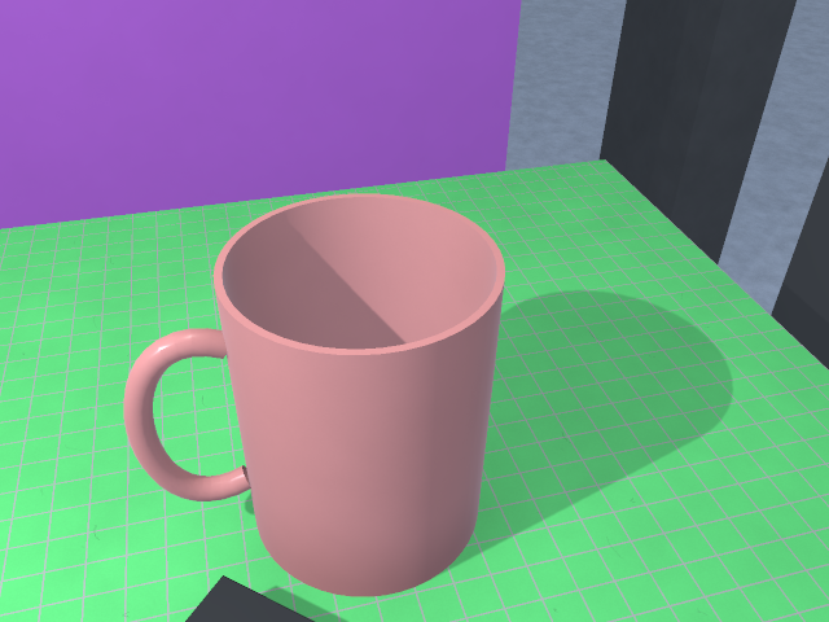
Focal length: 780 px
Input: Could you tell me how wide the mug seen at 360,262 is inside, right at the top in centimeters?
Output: Around 9.4 centimetres.
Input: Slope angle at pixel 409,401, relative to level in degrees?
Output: Around 90 deg.
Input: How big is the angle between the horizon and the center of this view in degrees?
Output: Around 37 deg.
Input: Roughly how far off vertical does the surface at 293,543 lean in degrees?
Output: Around 1 deg.
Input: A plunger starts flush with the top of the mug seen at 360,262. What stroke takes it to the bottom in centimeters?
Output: Around 12.0 centimetres.
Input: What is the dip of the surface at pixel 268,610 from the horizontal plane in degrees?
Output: Around 0 deg.
